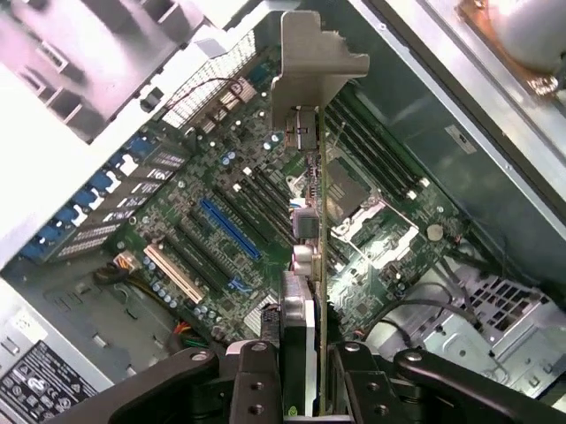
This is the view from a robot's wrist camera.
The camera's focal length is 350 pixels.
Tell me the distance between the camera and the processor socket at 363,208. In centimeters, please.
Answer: ~39.7cm.
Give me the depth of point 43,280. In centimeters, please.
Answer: ~28.7cm.
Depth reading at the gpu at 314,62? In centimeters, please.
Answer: ~10.4cm.
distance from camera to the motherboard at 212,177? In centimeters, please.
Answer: ~39.8cm.
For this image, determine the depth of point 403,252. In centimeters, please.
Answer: ~35.0cm.
